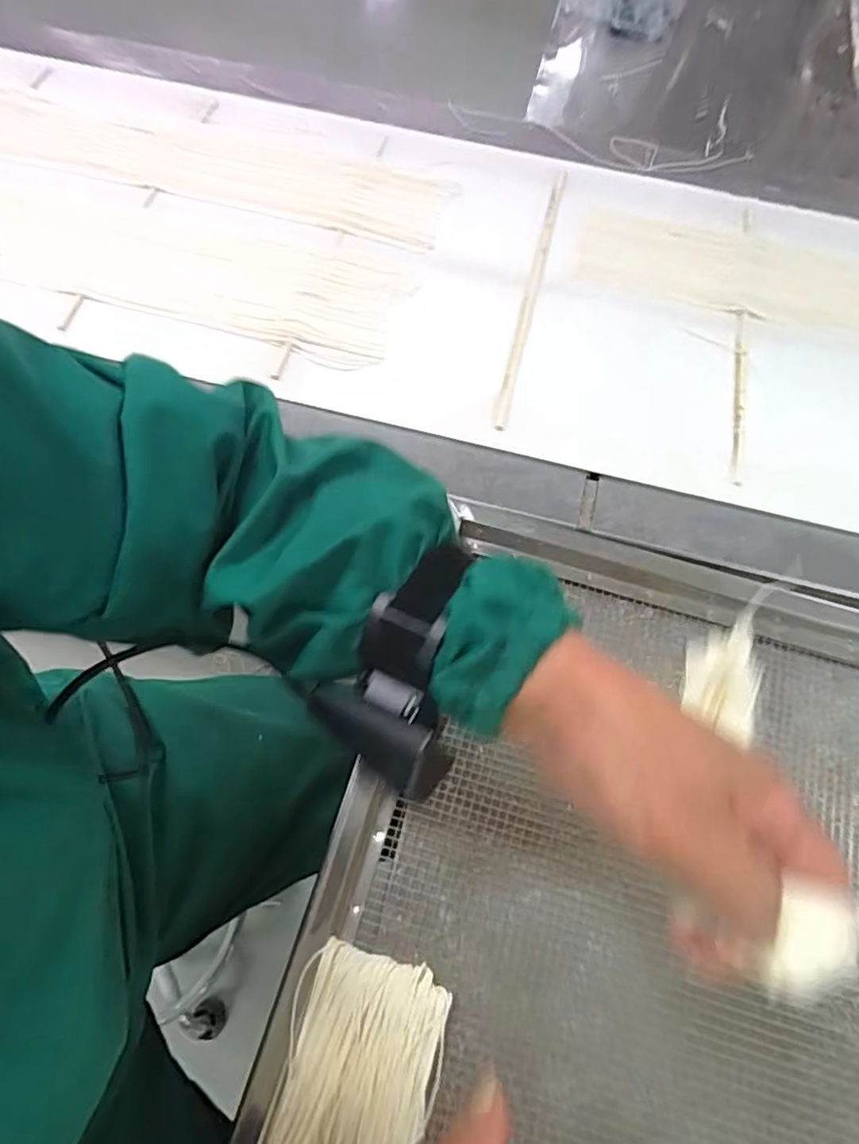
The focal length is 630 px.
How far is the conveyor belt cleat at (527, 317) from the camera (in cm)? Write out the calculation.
Edge pixels: (560, 171), (496, 431)
Physical size: about 25.8 cm
Size in pixels = sqrt((560 - 496)^2 + (431 - 171)^2) = 268 px
Depth = focal length * physical size / size in pixels = 630 * 25.8 / 268 = 60.6 cm
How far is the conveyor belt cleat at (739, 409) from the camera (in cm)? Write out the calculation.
Edge pixels: (741, 312), (736, 485)
Physical size: about 15.5 cm
Size in pixels = sqrt((741 - 736)^2 + (485 - 312)^2) = 173 px
Depth = focal length * physical size / size in pixels = 630 * 15.5 / 173 = 56.4 cm
